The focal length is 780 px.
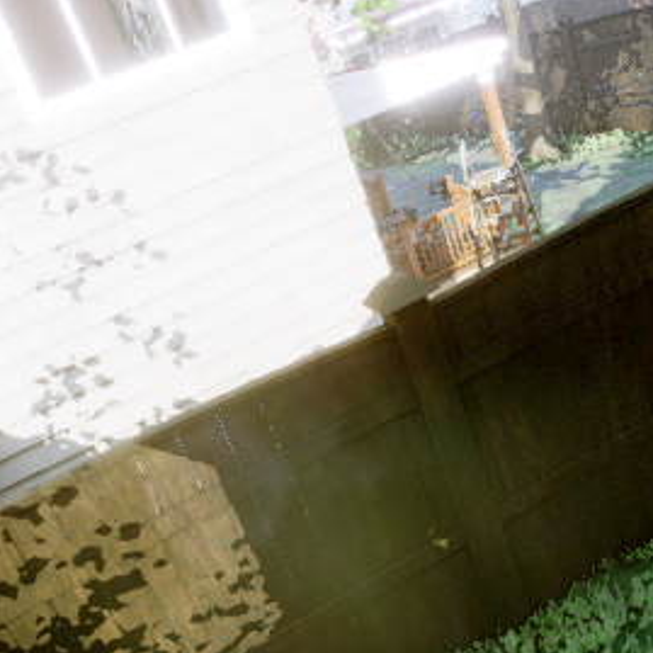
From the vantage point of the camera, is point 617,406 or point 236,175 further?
point 236,175

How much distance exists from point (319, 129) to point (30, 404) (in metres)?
3.56

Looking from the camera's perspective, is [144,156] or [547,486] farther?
[144,156]

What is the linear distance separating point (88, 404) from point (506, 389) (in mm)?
3895

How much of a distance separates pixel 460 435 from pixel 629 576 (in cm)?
174

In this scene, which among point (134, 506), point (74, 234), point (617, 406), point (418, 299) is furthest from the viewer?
point (74, 234)

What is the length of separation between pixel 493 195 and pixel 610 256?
15.2 ft

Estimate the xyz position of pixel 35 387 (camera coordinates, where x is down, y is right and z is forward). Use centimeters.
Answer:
(54, -255, 671)

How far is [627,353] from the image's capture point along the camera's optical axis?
503 centimetres

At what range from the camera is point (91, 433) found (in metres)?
6.96

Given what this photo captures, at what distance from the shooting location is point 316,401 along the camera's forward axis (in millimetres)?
4307

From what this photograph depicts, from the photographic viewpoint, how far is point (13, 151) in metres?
6.28

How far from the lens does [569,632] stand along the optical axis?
488 centimetres

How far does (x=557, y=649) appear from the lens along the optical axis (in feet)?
15.7

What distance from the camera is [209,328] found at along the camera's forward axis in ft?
23.5

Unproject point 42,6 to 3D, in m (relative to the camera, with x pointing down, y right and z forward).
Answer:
(-3.63, -3.24, 8.84)

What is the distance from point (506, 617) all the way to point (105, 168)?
15.4 ft

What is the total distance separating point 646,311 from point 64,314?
4.63m

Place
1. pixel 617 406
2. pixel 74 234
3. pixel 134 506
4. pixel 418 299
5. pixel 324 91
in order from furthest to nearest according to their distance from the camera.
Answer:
pixel 324 91 → pixel 74 234 → pixel 617 406 → pixel 418 299 → pixel 134 506

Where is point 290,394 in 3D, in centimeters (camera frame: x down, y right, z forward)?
(38, -21, 424)

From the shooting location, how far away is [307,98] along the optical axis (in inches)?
278

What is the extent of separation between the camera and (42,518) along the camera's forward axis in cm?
389
